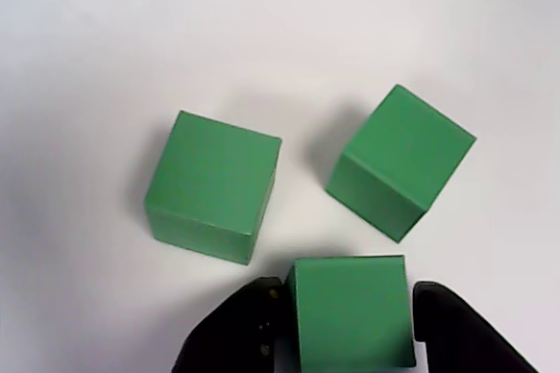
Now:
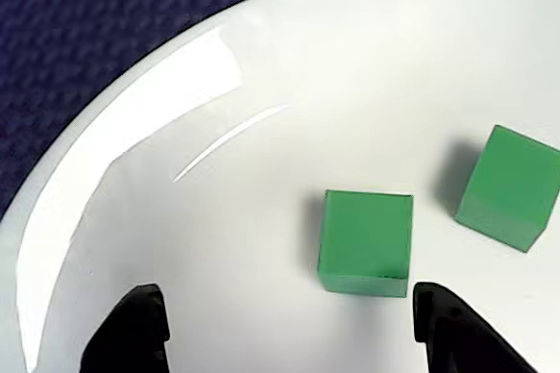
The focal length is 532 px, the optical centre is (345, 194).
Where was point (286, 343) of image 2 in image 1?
[102, 291]
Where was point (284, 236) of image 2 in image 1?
[128, 168]
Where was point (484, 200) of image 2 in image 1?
[364, 163]
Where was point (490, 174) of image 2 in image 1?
[377, 136]
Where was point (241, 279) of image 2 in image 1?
[72, 207]
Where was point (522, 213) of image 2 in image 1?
[408, 189]
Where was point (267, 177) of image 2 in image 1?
[128, 102]
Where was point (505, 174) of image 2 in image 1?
[396, 140]
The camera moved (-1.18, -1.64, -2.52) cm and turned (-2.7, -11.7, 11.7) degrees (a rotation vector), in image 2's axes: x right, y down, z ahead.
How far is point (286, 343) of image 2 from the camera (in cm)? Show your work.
Match in image 1: (102, 291)
Lens distortion: too large to triangulate
Estimated depth: about 14.8 cm
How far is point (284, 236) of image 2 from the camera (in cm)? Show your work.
Match in image 1: (128, 168)
Lens distortion: too large to triangulate
Estimated depth: about 16.1 cm
